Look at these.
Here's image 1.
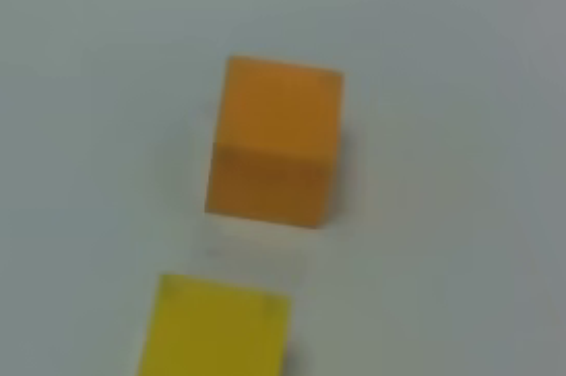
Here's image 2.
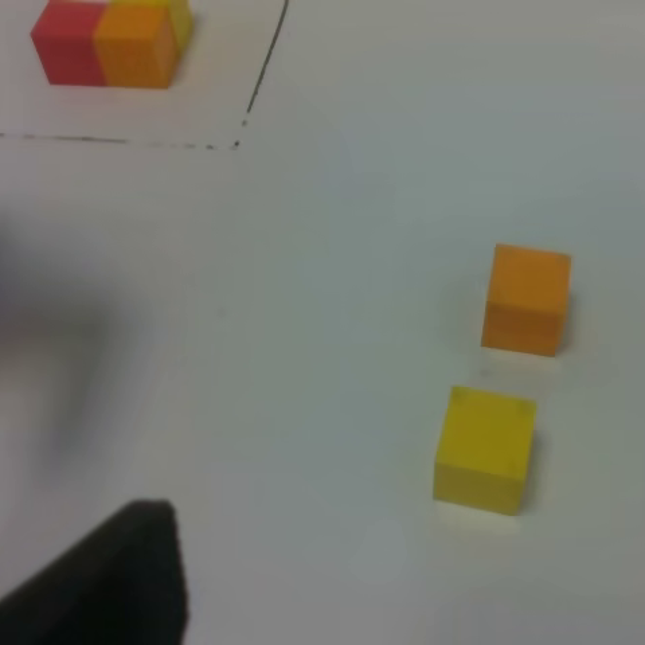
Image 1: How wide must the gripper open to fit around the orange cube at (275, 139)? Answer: It's about 0.040 m across.
